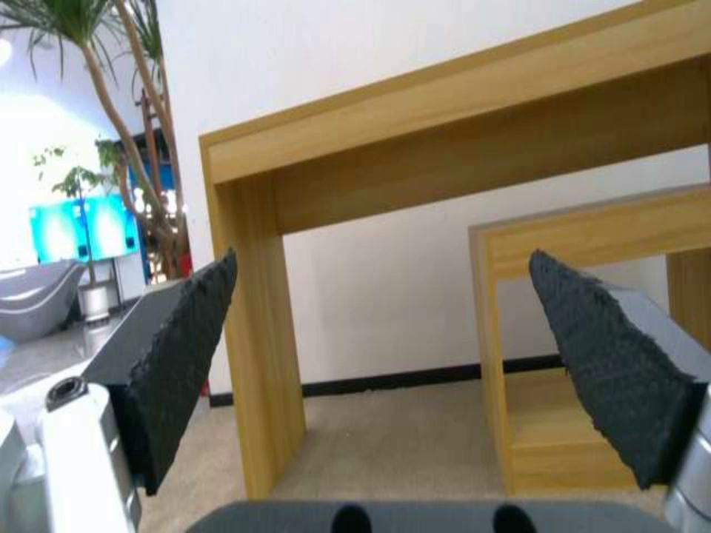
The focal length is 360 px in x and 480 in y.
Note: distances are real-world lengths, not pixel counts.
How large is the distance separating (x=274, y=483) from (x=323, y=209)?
0.655 m

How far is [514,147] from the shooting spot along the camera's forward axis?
1.057m

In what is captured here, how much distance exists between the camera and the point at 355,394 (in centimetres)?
152.8

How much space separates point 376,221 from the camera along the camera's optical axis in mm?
1497

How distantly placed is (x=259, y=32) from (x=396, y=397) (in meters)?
1.283

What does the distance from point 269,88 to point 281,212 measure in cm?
54.0

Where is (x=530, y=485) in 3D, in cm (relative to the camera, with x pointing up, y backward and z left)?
(-37.9, -83.4, -40.5)

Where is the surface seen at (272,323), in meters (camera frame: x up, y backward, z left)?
(-0.131, -1.151, 0.273)

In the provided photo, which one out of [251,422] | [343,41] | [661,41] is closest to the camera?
[661,41]

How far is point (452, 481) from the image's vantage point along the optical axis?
0.928 m

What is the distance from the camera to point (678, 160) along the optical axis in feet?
4.104

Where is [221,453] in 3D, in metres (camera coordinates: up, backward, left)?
(-0.496, -1.279, 0.485)

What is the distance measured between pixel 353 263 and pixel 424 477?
29.19 inches

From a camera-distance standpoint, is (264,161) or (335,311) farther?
(335,311)

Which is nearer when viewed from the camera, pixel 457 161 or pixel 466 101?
pixel 466 101

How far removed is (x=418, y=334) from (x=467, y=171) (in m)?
0.584

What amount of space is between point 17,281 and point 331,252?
677.7 cm

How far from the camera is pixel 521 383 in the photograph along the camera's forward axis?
1.098 metres

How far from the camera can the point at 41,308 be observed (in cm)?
597.4

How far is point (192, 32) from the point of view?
1.595 meters

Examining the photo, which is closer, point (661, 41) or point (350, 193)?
point (661, 41)

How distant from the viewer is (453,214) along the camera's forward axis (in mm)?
1433

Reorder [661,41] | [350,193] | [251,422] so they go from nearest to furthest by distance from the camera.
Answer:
[661,41]
[251,422]
[350,193]
